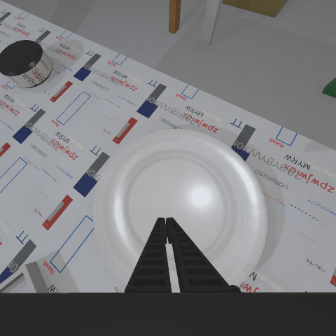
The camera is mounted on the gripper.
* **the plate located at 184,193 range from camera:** 206 mm
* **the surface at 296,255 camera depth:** 192 mm
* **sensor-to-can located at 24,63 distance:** 235 mm
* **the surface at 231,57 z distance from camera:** 1227 mm
